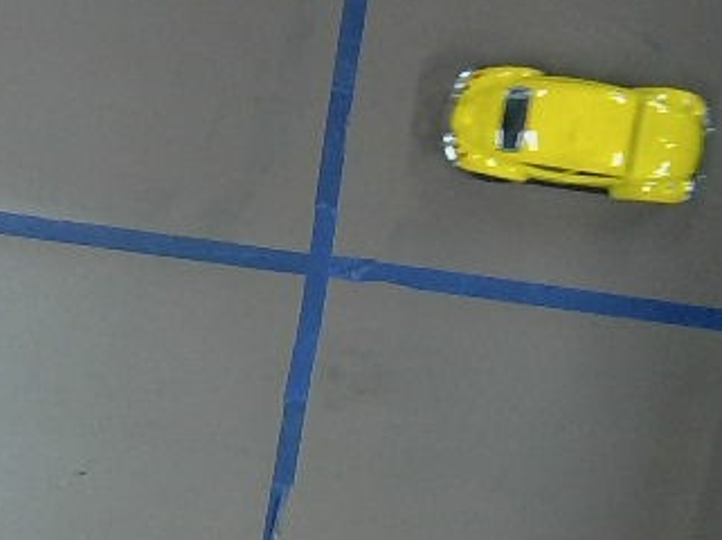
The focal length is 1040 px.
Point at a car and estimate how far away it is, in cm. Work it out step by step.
Pixel: (525, 124)
Edge pixels: (450, 115), (703, 152)
Span in pixels = sqrt((703 - 450)^2 + (152 - 115)^2) = 256 px
Physical span ≈ 10.9 cm
Distance from the camera = focal length * physical span / span in pixels = 1040 * 10.9 / 256 = 44.3 cm
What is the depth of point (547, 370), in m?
0.475
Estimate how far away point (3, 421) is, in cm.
48.0
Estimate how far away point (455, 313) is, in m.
0.471
